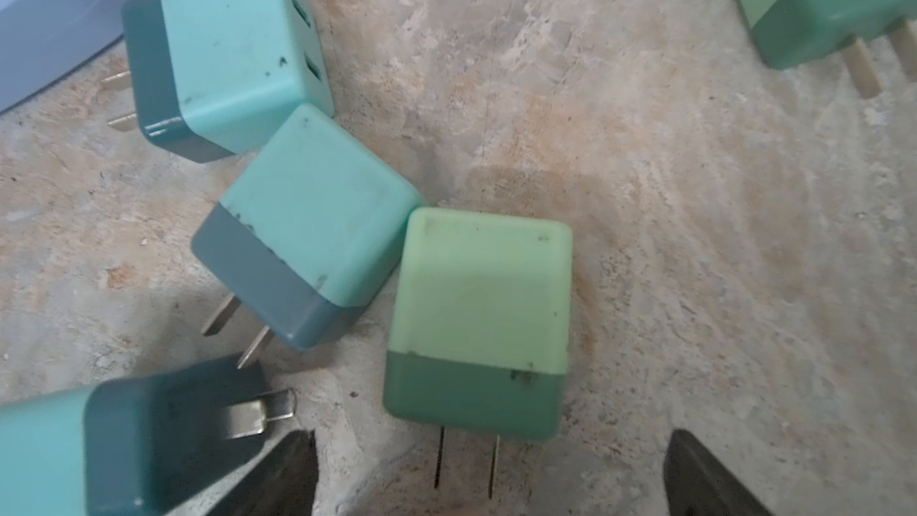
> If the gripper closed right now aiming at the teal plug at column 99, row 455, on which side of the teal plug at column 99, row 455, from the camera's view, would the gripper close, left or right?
Right.
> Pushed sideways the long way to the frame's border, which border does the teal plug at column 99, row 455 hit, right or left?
Right.
